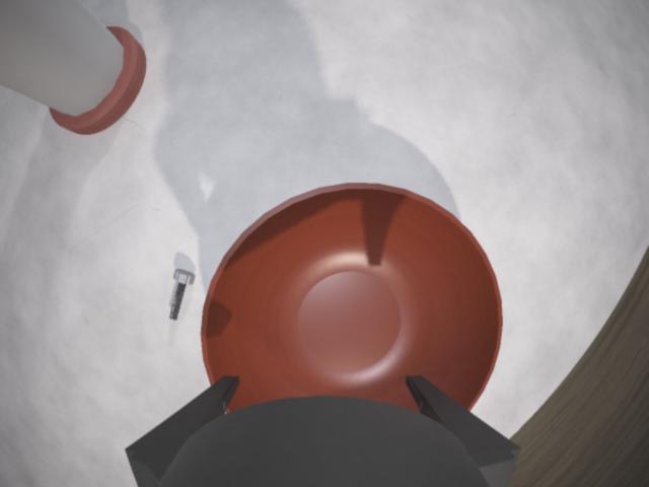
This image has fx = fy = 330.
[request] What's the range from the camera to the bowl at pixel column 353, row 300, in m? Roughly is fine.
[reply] 0.21 metres
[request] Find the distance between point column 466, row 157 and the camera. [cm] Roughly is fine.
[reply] 21 centimetres
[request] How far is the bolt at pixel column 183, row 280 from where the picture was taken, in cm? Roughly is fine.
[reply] 19 centimetres
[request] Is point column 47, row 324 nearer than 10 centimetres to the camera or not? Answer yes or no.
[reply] no
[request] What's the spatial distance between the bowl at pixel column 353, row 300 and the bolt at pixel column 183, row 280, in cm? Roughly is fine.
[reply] 11 centimetres
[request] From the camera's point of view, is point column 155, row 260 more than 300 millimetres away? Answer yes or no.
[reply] no
